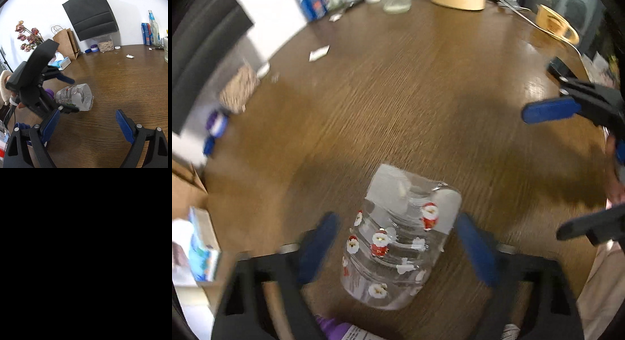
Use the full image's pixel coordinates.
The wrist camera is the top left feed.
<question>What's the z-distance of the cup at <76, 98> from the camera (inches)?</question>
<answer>around 6.9in</answer>
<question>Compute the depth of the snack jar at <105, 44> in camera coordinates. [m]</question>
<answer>around 0.446m</answer>
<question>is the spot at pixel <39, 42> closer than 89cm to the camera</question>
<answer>yes</answer>
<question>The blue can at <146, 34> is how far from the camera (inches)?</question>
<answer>around 12.4in</answer>
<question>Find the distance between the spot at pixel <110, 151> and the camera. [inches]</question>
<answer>around 4.1in</answer>
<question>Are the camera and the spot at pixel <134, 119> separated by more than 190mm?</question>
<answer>no</answer>
